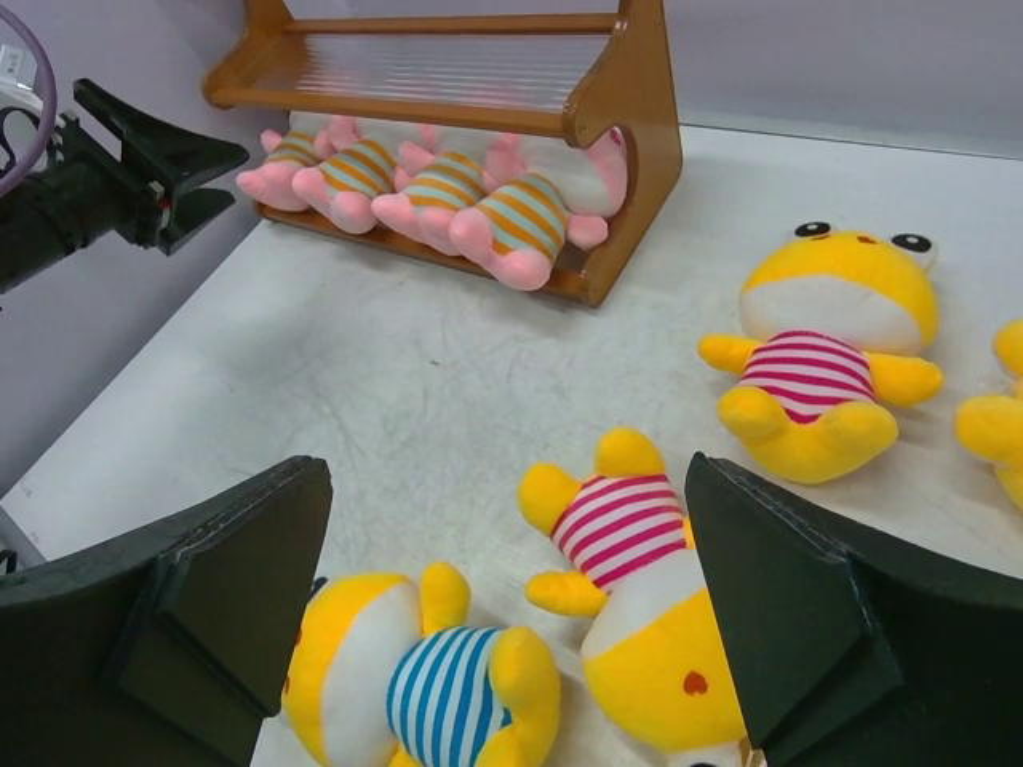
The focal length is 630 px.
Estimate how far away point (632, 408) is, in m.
0.487
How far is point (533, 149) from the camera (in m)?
0.528
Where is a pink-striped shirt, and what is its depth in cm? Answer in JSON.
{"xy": [811, 371], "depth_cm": 38.2}
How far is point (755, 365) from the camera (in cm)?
40.9
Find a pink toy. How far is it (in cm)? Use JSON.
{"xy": [566, 195], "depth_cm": 53.0}
